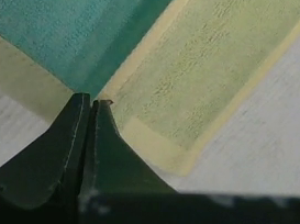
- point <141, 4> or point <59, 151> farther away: point <141, 4>
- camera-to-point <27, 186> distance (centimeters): 7.5
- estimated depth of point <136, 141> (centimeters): 21.6
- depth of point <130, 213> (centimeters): 3.3
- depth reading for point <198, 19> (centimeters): 19.9
